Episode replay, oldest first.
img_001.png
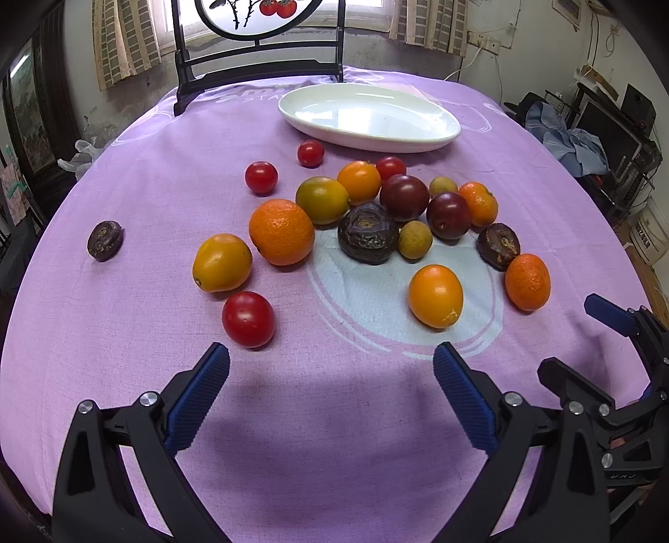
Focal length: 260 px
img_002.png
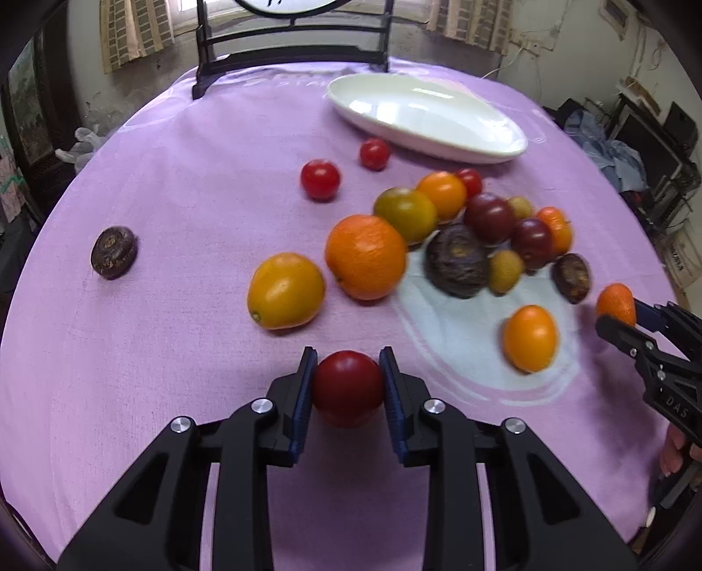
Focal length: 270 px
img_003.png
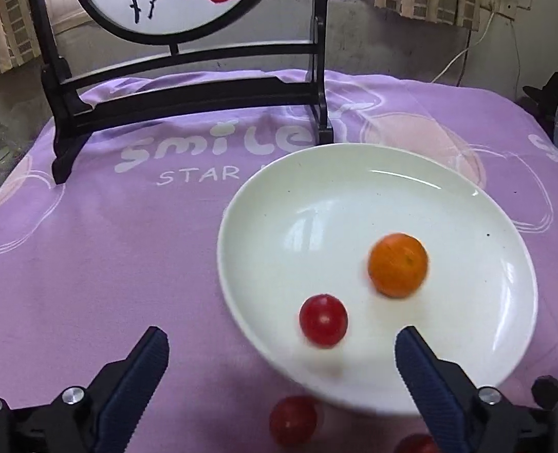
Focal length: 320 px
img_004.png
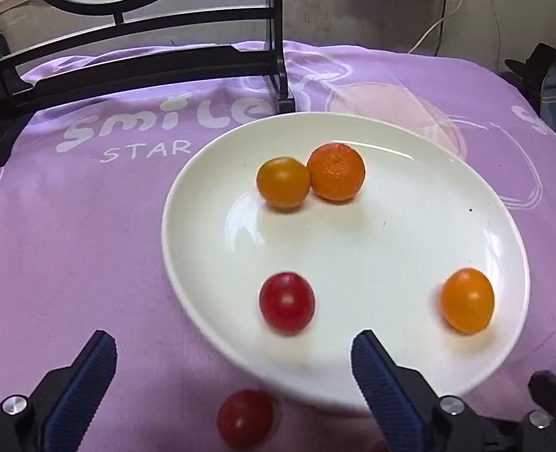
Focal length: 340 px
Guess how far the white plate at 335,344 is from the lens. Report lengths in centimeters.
approx. 18.3 cm

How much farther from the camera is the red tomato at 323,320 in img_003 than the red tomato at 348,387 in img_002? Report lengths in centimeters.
8.7 cm

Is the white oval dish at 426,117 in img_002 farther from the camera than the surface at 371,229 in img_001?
yes

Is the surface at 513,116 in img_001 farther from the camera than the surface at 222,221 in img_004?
yes

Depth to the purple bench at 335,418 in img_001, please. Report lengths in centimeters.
approx. 12.4 cm

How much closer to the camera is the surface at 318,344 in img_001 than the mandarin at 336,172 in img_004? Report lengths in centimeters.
9.4 cm

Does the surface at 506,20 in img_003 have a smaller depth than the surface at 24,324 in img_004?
no

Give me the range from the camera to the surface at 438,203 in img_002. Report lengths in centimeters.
approx. 17.1 cm

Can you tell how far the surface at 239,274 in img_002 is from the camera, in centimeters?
approx. 15.7 cm

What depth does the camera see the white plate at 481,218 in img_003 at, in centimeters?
approx. 25.7 cm

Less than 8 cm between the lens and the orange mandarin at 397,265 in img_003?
no

